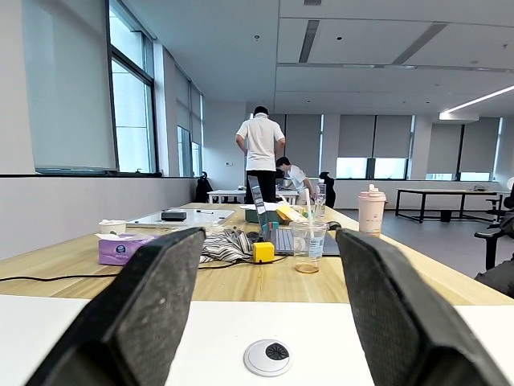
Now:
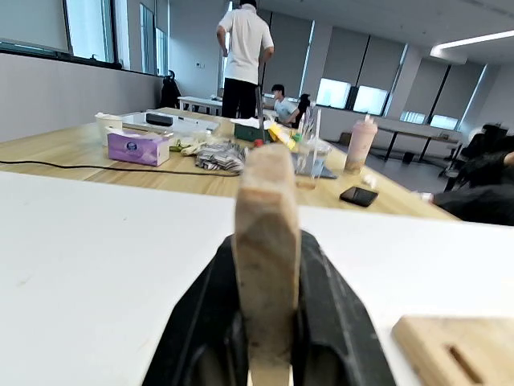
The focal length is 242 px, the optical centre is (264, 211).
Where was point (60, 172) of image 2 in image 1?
[38, 286]
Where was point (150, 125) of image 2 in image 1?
[164, 222]
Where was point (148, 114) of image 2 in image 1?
[163, 213]
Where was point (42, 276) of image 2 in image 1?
out of view
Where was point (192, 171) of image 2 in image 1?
hidden
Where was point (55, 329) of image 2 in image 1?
out of view
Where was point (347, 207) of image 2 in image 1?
hidden
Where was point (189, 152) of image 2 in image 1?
hidden
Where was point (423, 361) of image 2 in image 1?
out of view
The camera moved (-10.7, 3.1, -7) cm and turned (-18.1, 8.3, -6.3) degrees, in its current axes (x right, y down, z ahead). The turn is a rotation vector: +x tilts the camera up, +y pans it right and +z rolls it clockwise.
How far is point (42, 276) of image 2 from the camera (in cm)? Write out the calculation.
Same point in image 1: out of view, so can't triangulate
Depth by eye: about 25.2 cm
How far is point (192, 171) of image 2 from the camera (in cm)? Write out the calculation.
Same point in image 1: hidden, so can't triangulate
Depth by eye: about 64.0 cm
